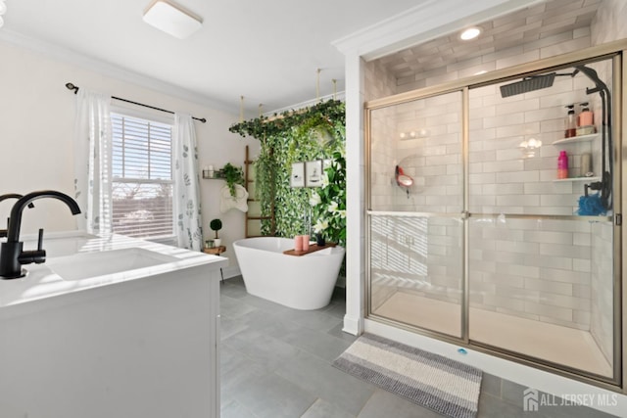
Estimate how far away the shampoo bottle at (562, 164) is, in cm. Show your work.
Edge pixels: (562, 150), (562, 179)
Real size: about 22.6 cm
Apparent size = 179 - 150 = 29 px
Focal length: about 270 px
Distance = focal length * real size / apparent size = 270 * 22.6 / 29 = 210.4 cm
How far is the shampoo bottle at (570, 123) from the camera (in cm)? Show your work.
Edge pixels: (571, 104), (570, 137)
Real size: about 25.7 cm
Apparent size = sqrt((571 - 570)^2 + (137 - 104)^2) = 33 px
Distance = focal length * real size / apparent size = 270 * 25.7 / 33 = 210.3 cm
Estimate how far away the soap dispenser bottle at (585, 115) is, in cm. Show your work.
Edge pixels: (585, 102), (585, 126)
Real size: about 17.8 cm
Apparent size = 126 - 102 = 24 px
Distance = focal length * real size / apparent size = 270 * 17.8 / 24 = 200.2 cm
